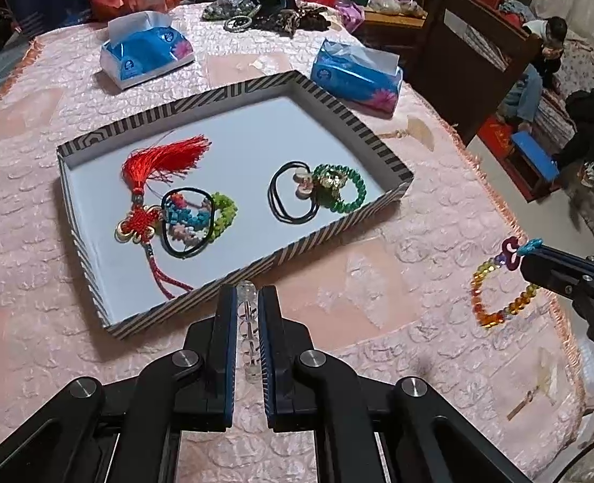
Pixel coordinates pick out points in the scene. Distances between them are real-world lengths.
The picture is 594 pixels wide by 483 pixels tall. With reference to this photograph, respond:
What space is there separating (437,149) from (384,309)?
26.7 centimetres

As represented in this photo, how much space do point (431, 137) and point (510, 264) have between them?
0.315 meters

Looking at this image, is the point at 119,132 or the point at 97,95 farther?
the point at 97,95

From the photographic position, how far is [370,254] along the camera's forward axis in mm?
320

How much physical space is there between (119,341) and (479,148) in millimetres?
2156

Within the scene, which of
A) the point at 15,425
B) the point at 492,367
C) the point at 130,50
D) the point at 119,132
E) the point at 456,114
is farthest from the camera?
the point at 456,114

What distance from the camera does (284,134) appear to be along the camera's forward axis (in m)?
0.388

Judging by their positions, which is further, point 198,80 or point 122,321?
point 198,80

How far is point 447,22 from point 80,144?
40.38 inches

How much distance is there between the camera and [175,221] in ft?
0.954

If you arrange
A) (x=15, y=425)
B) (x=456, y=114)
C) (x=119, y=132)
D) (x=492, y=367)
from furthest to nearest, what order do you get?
(x=456, y=114), (x=119, y=132), (x=492, y=367), (x=15, y=425)

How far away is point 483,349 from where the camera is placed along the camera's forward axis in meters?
0.285

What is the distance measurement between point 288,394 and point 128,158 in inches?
12.96

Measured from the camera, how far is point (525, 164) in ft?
5.578

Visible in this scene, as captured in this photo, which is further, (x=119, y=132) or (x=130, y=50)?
(x=130, y=50)

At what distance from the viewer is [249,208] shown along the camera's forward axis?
0.323 meters

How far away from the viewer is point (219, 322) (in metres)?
0.096

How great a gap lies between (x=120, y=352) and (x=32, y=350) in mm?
88

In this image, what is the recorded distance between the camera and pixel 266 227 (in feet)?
1.032

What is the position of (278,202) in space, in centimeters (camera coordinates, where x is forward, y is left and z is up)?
(33.1, 1.9, 3.9)

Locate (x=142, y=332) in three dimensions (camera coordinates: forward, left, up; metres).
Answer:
(0.242, 0.124, -0.077)

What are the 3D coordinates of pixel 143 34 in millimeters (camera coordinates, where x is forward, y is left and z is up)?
(383, 219, 311)

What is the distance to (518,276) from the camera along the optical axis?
0.341 metres
